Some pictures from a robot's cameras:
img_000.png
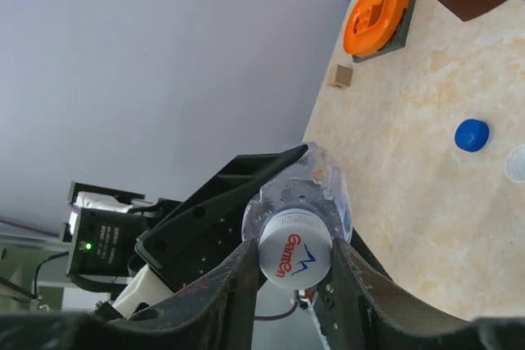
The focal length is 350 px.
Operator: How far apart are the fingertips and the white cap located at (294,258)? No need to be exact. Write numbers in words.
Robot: six millimetres
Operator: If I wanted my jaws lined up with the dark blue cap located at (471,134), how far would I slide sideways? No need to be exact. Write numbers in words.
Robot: one hundred fifty-nine millimetres to the right
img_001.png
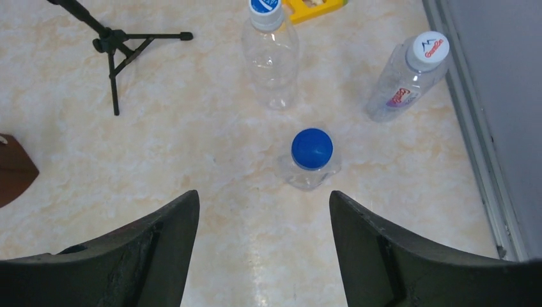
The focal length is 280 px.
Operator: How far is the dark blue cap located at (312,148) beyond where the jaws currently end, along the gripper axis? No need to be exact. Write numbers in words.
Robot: fifty-one millimetres
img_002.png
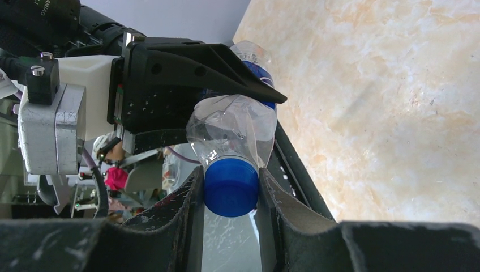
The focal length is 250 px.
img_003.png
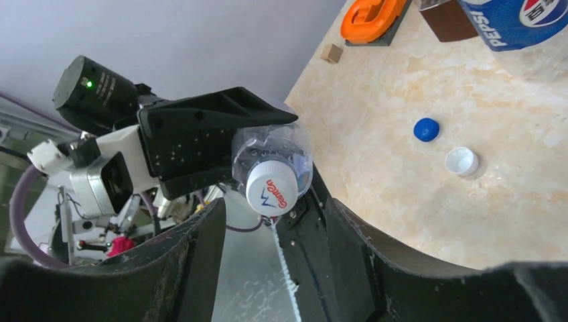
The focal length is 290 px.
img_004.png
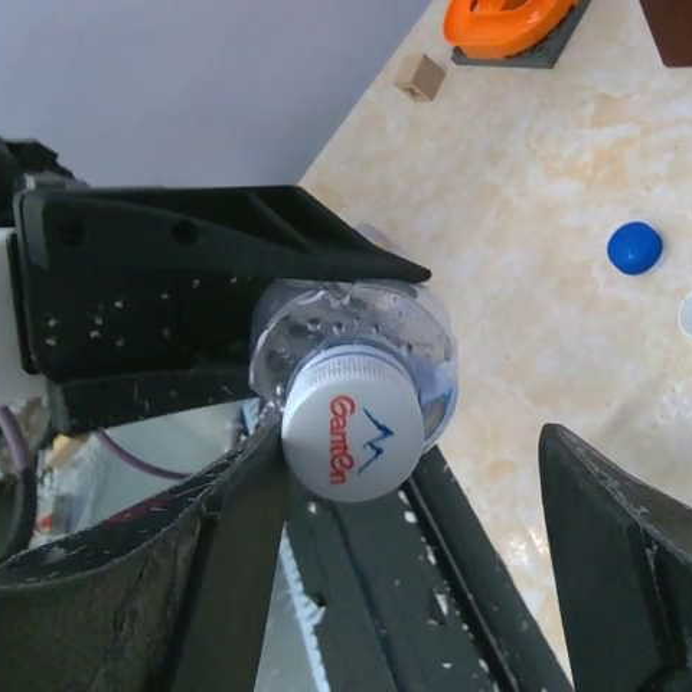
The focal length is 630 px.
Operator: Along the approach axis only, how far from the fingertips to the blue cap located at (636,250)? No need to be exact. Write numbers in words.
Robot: one hundred ninety-six millimetres
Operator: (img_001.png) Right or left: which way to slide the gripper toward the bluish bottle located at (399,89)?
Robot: right
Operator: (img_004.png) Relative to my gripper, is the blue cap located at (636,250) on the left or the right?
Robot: right
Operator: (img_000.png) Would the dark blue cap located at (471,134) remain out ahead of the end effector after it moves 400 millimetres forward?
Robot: no
